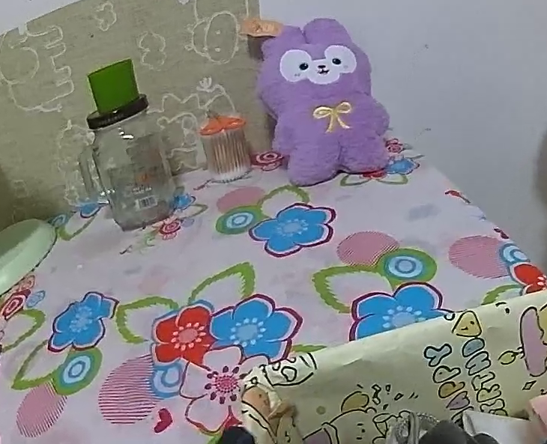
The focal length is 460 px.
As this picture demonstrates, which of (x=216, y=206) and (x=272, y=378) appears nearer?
(x=272, y=378)

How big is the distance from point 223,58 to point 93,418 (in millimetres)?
473

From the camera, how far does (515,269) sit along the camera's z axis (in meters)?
0.328

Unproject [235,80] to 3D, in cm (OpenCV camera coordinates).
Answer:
(-5.9, -19.5, 61.9)

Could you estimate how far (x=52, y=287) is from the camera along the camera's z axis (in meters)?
0.471

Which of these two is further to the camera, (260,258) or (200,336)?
(260,258)

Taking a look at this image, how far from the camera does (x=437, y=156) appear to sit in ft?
2.311

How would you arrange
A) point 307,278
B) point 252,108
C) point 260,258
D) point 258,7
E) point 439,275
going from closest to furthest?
1. point 439,275
2. point 307,278
3. point 260,258
4. point 258,7
5. point 252,108

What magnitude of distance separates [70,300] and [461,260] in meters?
0.375

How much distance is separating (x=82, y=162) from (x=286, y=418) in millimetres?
578

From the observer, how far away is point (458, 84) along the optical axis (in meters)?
0.650

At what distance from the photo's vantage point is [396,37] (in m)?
0.610

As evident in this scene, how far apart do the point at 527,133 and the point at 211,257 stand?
22.86 inches

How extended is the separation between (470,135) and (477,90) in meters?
0.078

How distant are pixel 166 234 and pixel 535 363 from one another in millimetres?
409

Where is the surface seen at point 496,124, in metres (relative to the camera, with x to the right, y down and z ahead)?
(0.353, -0.173, 0.687)

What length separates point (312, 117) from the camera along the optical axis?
1.692 feet

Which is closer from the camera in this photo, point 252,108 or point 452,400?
point 452,400

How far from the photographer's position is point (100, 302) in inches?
16.53

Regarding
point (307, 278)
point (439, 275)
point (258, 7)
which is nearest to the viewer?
point (439, 275)

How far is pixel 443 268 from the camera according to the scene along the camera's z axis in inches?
13.72

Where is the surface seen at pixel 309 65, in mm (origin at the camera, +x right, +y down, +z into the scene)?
(34, -188, 531)

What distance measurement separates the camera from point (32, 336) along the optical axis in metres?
0.402
